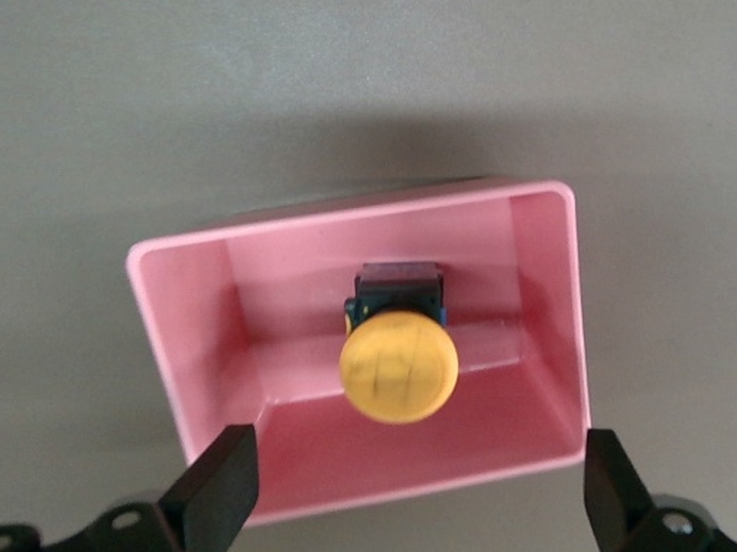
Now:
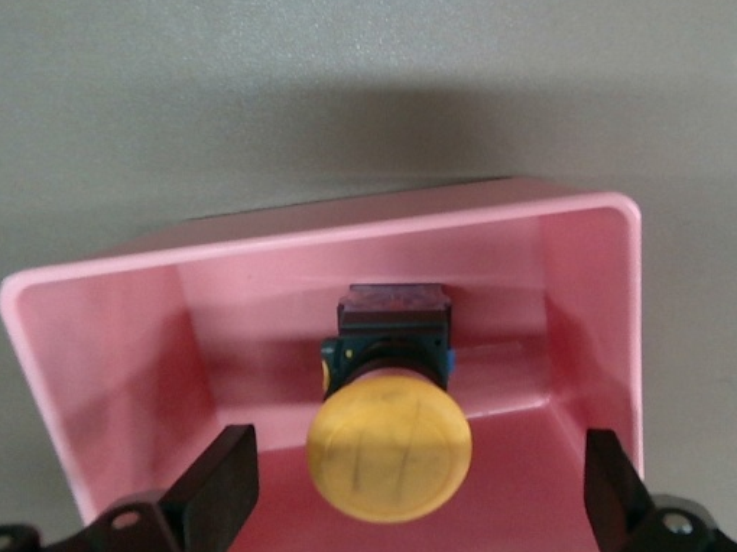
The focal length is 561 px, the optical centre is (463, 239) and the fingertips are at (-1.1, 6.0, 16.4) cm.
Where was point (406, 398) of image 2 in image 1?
[410, 326]
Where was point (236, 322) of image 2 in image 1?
[273, 296]
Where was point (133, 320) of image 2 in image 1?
[202, 287]
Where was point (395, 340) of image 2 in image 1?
[400, 298]
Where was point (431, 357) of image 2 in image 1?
[428, 310]
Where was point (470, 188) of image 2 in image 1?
[454, 184]
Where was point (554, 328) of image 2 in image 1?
[525, 297]
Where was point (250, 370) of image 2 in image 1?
[285, 337]
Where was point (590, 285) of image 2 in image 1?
[545, 256]
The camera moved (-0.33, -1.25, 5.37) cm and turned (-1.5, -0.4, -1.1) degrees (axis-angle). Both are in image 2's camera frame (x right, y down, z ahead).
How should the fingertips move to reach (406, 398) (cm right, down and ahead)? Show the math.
Same point in image 1: (410, 326)
Lens distortion: small
With the camera's turn undone = (410, 326) rotated by (1.5, 0.4, 1.1) degrees = (413, 310)
Shift in y = 310 - 398 = -88 px
Pixels from centre = 310 - 239 = 71 px
Depth = (focal length * move down - pixels from centre * move ahead) / shift = (561 * (-1.25) - 71 * 5.37) / (-88) = (-701.25 - 381.27) / (-88) = -1082.52 / (-88) = 12.3 cm
Right of the camera = (x - centre x) * depth / focal length = (406 - 463) * 12.3 / 561 = -1.2 cm
Down from the camera = (y - centre y) * depth / focal length = (398 - 239) * 12.3 / 561 = 3.5 cm
From the fingertips = (right, down, depth) - fingertips = (-1.2, 3.5, 12.3) - (-1.1, 6.0, 16.4) = (-0.1, -2.5, -4.1) cm
Is that point where the fingertips would close? no
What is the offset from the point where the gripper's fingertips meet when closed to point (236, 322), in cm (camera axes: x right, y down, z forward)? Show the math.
Same point in image 1: (273, 296)
Lens distortion: small
With the camera's turn undone = (273, 296) rotated by (1.5, 0.4, 1.1) degrees = (277, 277)
Shift in y = 277 - 322 = -45 px
Pixels from centre = 277 - 239 = 38 px
Depth = (focal length * move down - pixels from centre * move ahead) / shift = (561 * (-1.25) - 38 * 5.37) / (-45) = (-701.25 - 204.06) / (-45) = -905.31 / (-45) = 20.1 cm
Right of the camera = (x - centre x) * depth / focal length = (236 - 463) * 20.1 / 561 = -8.1 cm
Down from the camera = (y - centre y) * depth / focal length = (322 - 239) * 20.1 / 561 = 3.0 cm
From the fingertips = (right, down, depth) - fingertips = (-8.1, 3.0, 20.1) - (-1.1, 6.0, 16.4) = (-7.0, -3.0, 3.7) cm
Is that point where the fingertips would close? no
